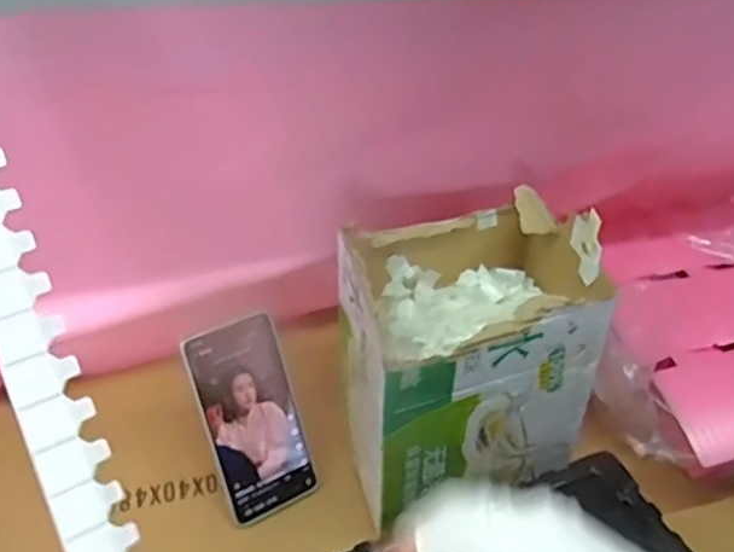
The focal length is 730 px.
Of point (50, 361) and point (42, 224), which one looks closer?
point (50, 361)

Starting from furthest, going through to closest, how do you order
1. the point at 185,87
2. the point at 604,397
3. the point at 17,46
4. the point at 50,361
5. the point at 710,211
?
1. the point at 710,211
2. the point at 604,397
3. the point at 185,87
4. the point at 17,46
5. the point at 50,361

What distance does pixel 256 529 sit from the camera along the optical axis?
2.102 feet

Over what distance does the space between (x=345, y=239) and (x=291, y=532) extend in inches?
10.31

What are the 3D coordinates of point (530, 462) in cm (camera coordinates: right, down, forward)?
(14.3, 16.1, 64.1)

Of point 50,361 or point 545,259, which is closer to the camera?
point 50,361

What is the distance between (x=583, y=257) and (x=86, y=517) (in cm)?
39.5

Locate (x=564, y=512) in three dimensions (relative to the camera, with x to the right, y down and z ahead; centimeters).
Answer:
(9.2, 11.0, 34.6)

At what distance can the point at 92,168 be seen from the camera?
0.586 m

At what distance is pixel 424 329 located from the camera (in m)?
0.613

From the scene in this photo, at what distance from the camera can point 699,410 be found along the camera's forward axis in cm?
62.7

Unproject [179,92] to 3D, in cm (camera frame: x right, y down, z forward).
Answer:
(-15.4, -15.1, 59.7)

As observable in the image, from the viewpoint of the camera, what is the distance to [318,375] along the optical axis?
68.6 cm

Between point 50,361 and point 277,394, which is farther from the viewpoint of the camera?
point 277,394

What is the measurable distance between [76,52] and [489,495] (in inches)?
17.51

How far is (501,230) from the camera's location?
66.8 cm

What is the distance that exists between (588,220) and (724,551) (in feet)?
1.094

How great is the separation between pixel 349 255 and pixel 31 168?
0.253 meters

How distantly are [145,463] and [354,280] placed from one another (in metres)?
0.280

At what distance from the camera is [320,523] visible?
657 mm

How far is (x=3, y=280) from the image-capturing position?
0.333 m

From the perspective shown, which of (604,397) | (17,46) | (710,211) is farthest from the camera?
(710,211)

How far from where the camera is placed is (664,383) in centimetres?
64.9
